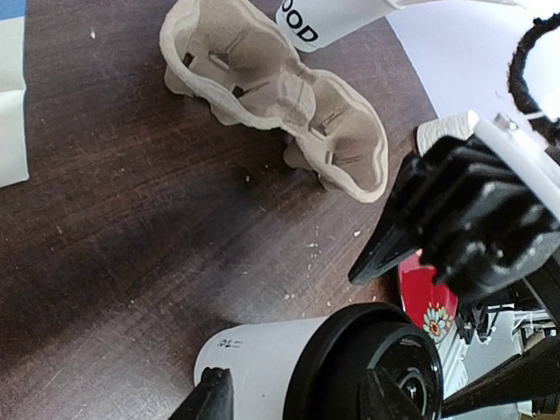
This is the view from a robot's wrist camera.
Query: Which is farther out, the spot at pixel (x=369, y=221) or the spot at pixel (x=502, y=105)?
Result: The spot at pixel (x=502, y=105)
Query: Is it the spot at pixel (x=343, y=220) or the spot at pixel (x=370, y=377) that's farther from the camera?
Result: The spot at pixel (x=343, y=220)
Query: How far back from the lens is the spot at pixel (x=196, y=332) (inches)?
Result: About 7.4 inches
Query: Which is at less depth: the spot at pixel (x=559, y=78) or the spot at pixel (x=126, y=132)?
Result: The spot at pixel (x=126, y=132)
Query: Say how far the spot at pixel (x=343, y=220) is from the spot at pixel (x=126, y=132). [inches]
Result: About 7.7 inches
